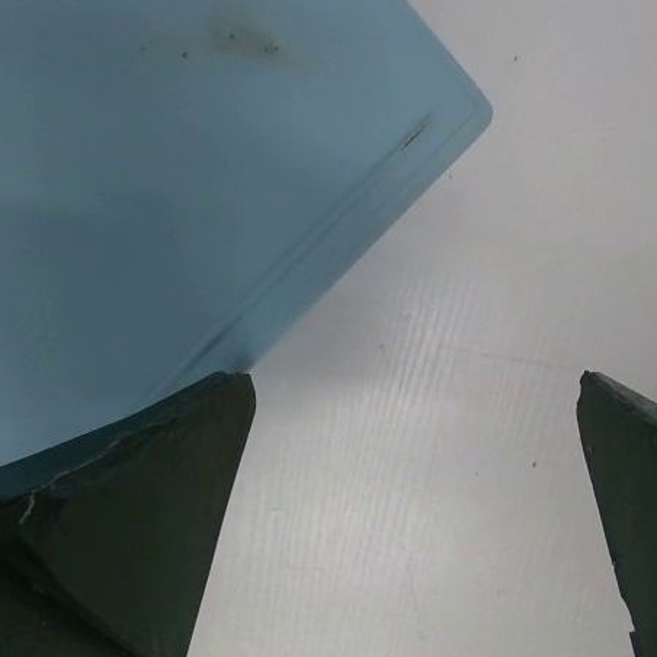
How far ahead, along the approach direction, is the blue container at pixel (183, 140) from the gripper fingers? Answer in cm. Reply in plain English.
The axial distance from the jaws to the blue container is 4.0 cm.
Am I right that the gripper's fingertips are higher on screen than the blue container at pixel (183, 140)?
No.
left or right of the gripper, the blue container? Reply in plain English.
From the hand's current position, the blue container is to the left.
